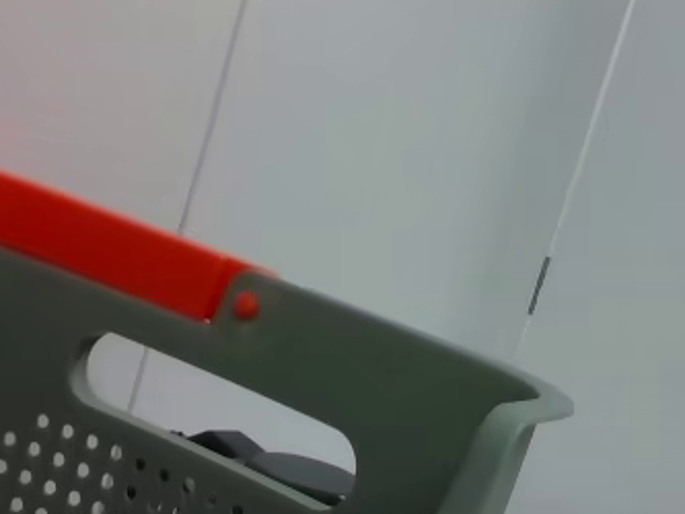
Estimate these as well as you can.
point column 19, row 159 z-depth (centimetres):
47.8
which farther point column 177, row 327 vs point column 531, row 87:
point column 531, row 87
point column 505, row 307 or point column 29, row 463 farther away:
point column 505, row 307
